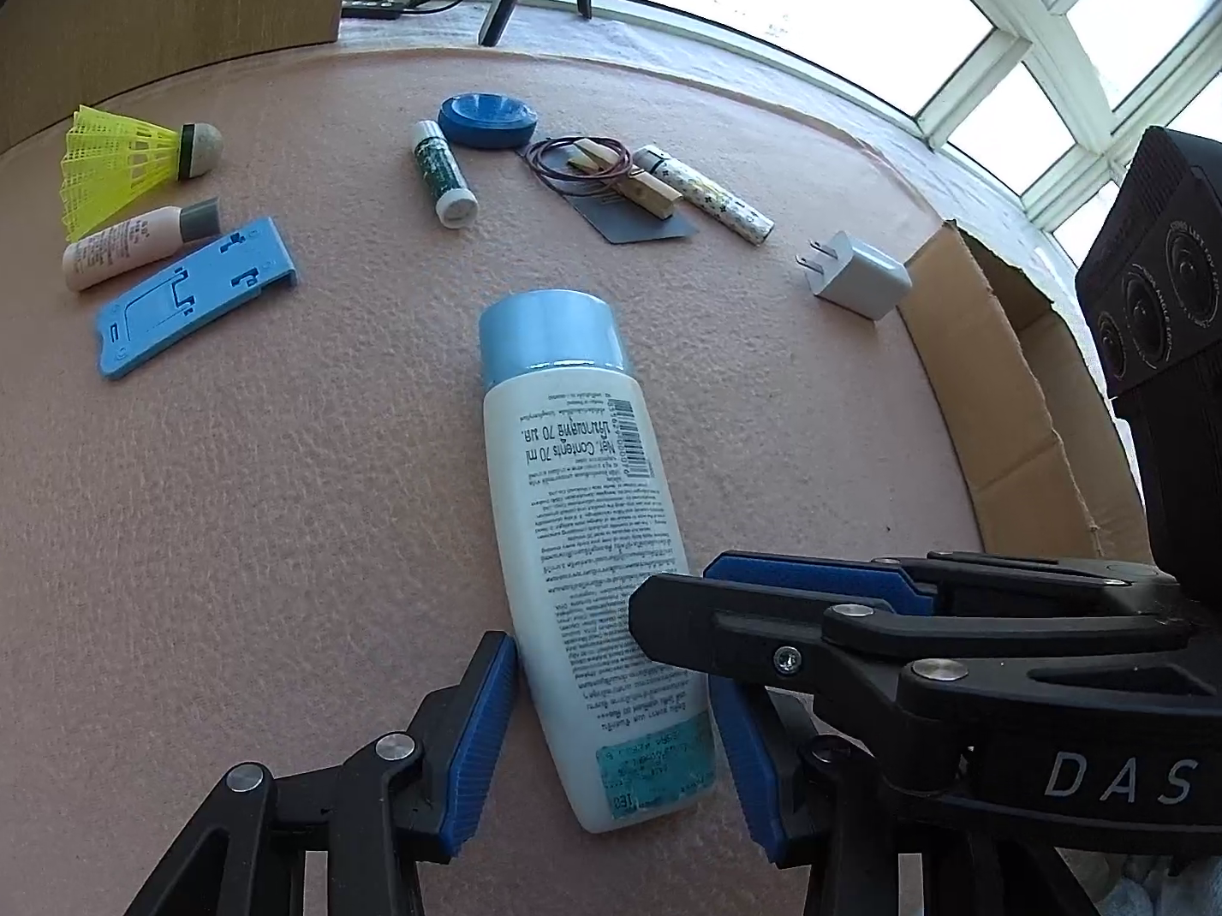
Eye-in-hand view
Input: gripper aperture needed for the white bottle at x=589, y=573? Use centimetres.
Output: About 4.5 cm
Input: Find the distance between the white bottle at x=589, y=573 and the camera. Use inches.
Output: About 4.6 in
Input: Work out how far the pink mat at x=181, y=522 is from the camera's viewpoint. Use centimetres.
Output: About 10.8 cm
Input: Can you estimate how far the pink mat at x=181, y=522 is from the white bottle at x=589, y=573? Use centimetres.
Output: About 11.3 cm
